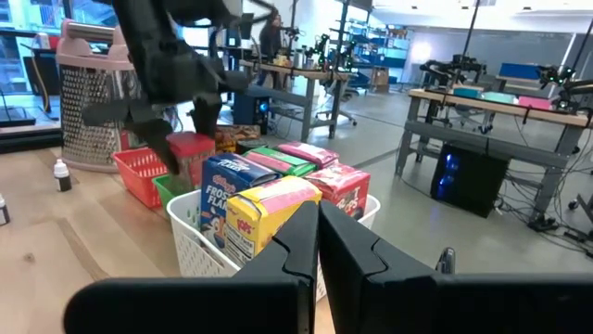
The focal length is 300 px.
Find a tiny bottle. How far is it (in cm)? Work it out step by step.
Location: (60, 168)
Endpoints: (57, 160), (66, 190)
Apparent span = √((66 − 57)² + (190 − 160)²) = 31 px
Physical span ≈ 4.7 cm
Depth = focal length × physical span ÷ apparent span = 300 × 4.7 ÷ 31 = 45.5 cm
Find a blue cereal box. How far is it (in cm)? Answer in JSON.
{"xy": [233, 174], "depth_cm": 26.9}
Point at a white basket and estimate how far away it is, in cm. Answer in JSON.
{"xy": [198, 263], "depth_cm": 26.4}
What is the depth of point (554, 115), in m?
1.27
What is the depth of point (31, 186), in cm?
45.6
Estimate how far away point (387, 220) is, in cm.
178.6
